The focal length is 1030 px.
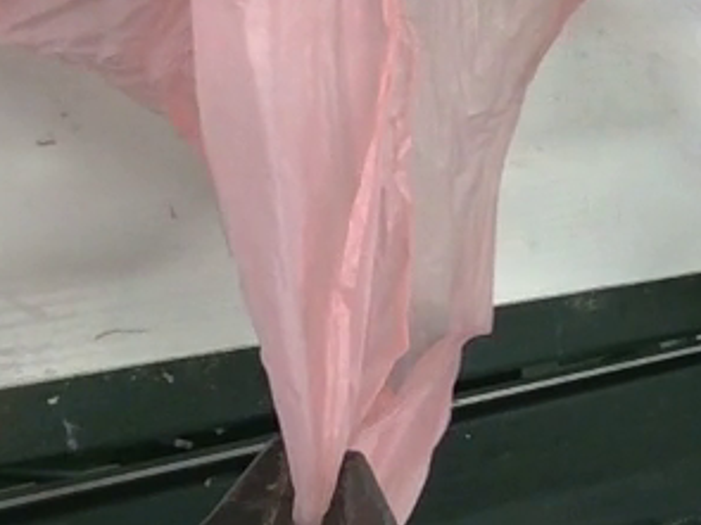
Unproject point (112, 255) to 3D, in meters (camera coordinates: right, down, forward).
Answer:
(-0.066, -0.002, 0.287)

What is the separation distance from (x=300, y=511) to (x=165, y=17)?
16.6 centimetres

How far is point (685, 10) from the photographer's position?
1.223ft

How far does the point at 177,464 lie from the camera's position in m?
0.305

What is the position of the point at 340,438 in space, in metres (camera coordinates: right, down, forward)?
(-0.001, 0.021, 0.122)

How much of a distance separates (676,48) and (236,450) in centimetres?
21.0

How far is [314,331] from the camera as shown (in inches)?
4.72

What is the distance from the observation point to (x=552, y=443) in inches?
14.47

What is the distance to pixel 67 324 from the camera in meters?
0.283

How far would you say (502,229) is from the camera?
1.139 ft

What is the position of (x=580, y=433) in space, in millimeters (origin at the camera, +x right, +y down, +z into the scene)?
(85, 63, 374)

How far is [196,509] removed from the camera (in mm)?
305

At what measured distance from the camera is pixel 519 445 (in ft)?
1.183

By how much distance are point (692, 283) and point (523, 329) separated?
8.0 centimetres

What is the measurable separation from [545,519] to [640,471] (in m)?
0.047

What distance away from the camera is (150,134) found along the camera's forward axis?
0.288 metres

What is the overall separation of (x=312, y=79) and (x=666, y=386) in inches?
12.15
